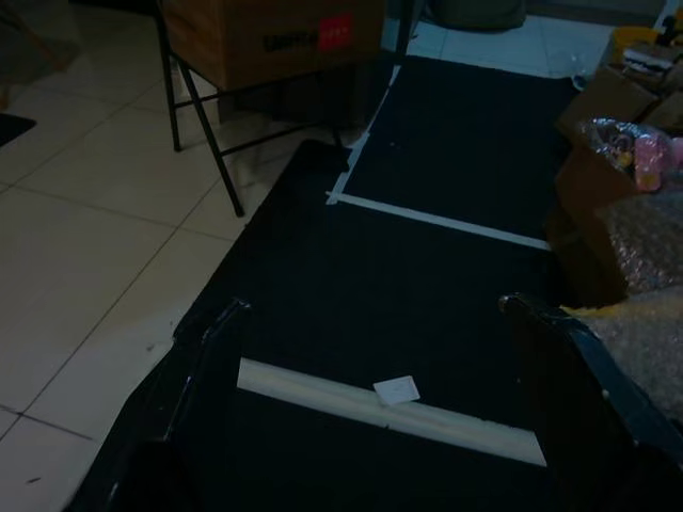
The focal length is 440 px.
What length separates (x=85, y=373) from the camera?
882 mm

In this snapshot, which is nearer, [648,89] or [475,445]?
[475,445]

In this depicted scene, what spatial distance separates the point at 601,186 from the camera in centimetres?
97.2

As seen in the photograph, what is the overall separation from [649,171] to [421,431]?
68.5 cm

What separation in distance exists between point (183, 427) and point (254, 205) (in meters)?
1.232

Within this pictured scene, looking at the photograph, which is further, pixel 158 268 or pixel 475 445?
pixel 158 268

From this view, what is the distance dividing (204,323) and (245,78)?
93.9 centimetres

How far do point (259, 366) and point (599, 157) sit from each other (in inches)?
34.04

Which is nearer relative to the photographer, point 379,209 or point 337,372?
point 337,372

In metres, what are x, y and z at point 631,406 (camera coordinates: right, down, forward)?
(0.044, 0.024, 0.068)

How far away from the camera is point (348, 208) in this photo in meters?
1.269

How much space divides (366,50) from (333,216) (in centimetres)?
43.4

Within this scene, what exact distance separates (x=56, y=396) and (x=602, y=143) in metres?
1.240

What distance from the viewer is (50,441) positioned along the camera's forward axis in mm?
795

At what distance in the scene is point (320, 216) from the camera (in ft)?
4.066

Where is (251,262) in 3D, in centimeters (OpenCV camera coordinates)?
(-23.8, 1.9, 109.5)

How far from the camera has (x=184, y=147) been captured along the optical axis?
57.19 inches

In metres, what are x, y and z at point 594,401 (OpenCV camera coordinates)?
(0.041, 0.024, 0.073)

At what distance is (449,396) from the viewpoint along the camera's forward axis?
88.2 cm

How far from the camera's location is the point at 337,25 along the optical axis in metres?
0.980

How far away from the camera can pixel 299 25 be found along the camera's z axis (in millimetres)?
921

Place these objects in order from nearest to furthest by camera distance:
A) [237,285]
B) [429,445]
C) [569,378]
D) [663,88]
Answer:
[569,378], [429,445], [237,285], [663,88]

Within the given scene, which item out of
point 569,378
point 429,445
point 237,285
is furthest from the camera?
point 237,285
